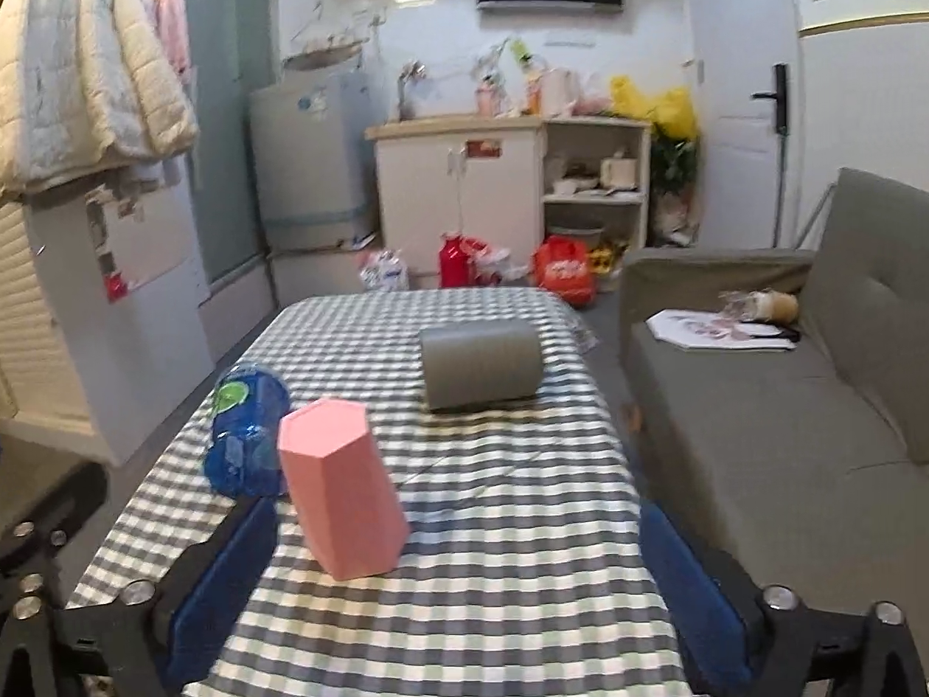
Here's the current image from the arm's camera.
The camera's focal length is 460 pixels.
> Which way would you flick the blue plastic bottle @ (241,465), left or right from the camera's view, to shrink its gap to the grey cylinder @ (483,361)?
right
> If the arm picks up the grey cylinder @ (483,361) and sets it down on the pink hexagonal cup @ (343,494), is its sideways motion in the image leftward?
yes
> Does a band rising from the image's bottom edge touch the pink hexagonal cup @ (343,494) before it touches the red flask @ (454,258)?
yes
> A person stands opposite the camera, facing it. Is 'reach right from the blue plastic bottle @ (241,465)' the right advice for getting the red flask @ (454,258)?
no
